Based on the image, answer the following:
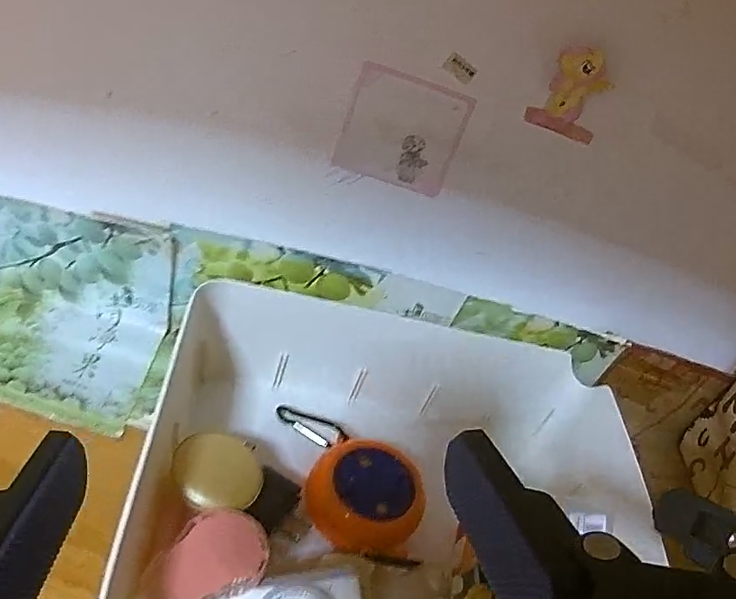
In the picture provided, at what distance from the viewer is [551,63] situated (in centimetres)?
28.3

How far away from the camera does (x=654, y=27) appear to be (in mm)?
265

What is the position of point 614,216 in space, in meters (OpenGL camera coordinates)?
(0.176, 0.056, -0.345)

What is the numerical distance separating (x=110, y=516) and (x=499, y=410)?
0.986 feet

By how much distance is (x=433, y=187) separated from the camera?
1.092 feet

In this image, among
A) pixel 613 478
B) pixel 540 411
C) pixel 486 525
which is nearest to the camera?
pixel 486 525

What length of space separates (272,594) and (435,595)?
10.8cm

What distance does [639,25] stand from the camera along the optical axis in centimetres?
26.5

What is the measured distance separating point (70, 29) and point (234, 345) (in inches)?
9.48

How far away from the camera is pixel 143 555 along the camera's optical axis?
0.220m

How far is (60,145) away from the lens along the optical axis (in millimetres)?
302

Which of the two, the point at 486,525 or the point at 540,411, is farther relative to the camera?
the point at 540,411

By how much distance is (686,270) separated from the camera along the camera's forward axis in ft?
1.223

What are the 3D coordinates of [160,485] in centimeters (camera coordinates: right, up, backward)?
(-10.6, -9.9, -25.3)

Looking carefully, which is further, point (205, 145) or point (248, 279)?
point (248, 279)

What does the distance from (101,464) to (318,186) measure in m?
0.226

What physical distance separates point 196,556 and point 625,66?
1.202 feet

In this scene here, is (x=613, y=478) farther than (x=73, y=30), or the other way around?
(x=613, y=478)

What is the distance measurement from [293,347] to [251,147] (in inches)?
5.53

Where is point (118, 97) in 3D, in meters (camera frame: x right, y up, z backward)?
(-0.149, 0.126, -0.287)

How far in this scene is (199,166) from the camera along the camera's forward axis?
0.319 meters

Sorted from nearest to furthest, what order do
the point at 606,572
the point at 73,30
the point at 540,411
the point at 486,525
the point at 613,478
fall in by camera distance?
the point at 606,572, the point at 486,525, the point at 73,30, the point at 613,478, the point at 540,411

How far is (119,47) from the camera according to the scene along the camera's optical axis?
26.8 centimetres
